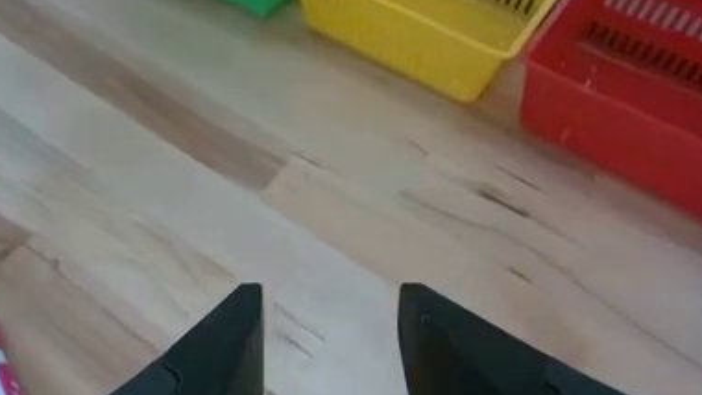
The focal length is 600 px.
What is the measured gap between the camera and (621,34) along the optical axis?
0.406 metres

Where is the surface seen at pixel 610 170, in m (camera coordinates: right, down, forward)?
(0.146, -0.015, 0.364)

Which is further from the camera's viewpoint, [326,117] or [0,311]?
[326,117]

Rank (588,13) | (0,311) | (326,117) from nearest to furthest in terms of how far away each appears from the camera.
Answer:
(0,311) < (326,117) < (588,13)

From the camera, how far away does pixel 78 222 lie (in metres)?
0.317

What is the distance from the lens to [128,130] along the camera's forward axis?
1.162ft

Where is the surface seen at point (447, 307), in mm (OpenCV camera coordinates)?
(15, 17, 96)

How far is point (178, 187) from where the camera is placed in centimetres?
33.5

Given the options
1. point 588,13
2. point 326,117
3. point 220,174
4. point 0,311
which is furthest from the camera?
point 588,13

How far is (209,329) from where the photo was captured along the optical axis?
0.271ft

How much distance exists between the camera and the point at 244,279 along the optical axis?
0.309 meters

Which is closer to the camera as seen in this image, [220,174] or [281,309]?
[281,309]

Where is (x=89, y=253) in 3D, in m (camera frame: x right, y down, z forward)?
(-0.141, 0.030, 0.308)

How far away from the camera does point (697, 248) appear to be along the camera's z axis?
13.55 inches

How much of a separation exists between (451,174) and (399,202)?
37mm

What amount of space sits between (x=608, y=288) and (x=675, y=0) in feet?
0.597

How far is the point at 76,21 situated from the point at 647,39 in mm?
377

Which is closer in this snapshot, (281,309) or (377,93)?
(281,309)

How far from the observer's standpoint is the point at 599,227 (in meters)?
0.346

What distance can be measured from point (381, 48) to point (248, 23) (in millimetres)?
98

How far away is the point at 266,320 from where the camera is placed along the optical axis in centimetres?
29.8

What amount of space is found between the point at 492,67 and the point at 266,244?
6.24 inches

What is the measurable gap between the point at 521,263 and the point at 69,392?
0.237 meters
